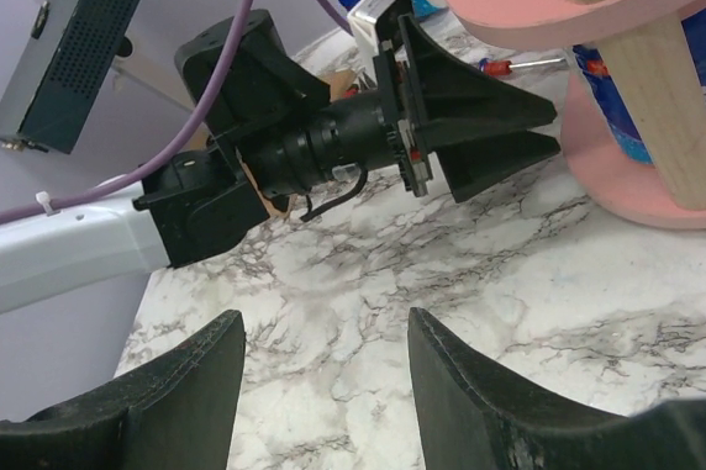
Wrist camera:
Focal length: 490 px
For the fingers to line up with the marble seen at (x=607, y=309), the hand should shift 18.1 cm right.
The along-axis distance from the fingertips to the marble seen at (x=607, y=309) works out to 9.5 cm.
